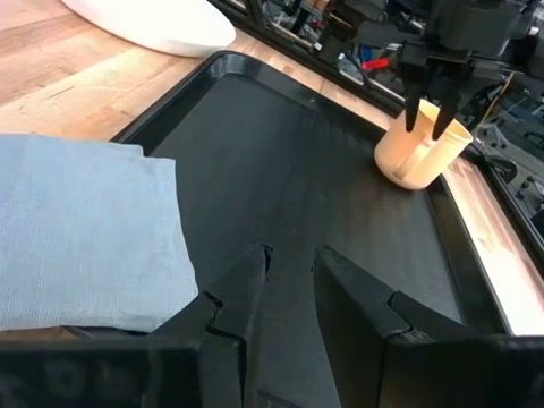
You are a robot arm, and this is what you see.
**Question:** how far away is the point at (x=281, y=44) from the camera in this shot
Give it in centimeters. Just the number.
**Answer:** 66

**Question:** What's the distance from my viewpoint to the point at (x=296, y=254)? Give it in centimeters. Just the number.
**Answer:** 29

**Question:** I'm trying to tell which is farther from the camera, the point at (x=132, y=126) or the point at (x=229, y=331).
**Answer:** point at (x=132, y=126)

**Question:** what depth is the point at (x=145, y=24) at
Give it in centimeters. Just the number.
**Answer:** 41

